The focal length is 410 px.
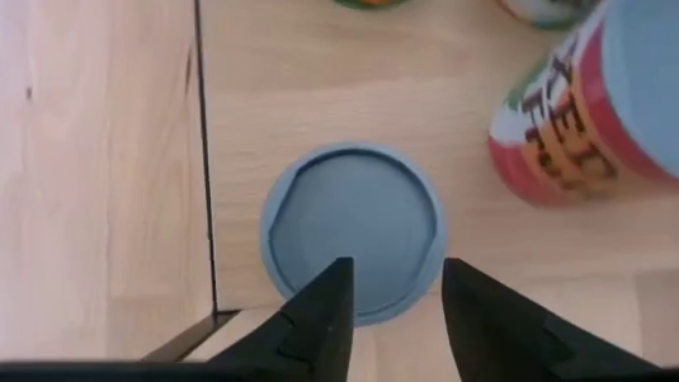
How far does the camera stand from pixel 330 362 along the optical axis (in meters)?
0.073

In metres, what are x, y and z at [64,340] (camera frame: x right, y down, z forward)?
(-0.144, 0.079, 0.219)

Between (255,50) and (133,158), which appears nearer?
(255,50)

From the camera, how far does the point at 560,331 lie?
6.4cm

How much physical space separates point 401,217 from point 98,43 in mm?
201

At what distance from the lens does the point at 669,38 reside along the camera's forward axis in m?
0.106

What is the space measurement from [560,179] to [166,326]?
199mm

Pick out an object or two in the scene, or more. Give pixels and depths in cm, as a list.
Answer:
- red-labelled can (625,92): 9.9 cm
- pale-blue-topped can (354,223): 14.7 cm

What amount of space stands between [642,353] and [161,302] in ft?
0.848

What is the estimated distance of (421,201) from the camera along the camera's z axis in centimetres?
14.8

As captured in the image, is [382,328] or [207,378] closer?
[207,378]

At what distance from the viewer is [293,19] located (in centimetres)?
19.0

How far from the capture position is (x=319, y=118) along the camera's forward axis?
18.4 cm

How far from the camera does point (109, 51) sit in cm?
23.6

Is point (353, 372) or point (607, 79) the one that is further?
point (353, 372)

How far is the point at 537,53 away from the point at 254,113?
0.428 feet

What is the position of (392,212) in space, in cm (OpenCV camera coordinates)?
(1.9, 0.8, 14.8)

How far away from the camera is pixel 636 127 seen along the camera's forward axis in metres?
0.096
